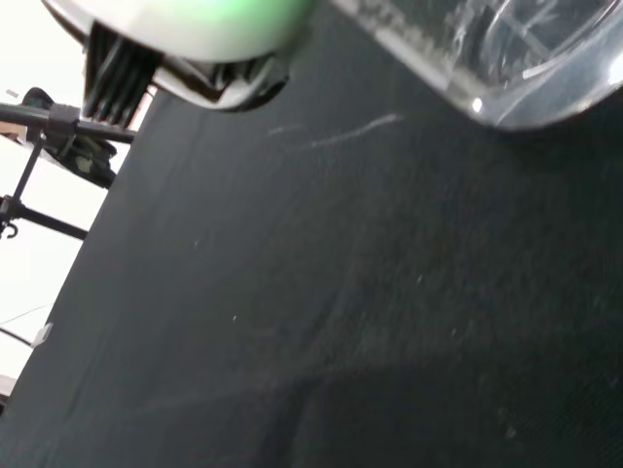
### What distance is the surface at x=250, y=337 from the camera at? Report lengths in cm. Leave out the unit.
21.1

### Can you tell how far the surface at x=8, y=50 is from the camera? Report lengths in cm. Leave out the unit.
422.7

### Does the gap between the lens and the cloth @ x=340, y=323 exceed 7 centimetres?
Yes.

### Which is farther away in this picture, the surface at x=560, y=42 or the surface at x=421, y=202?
surface at x=421, y=202

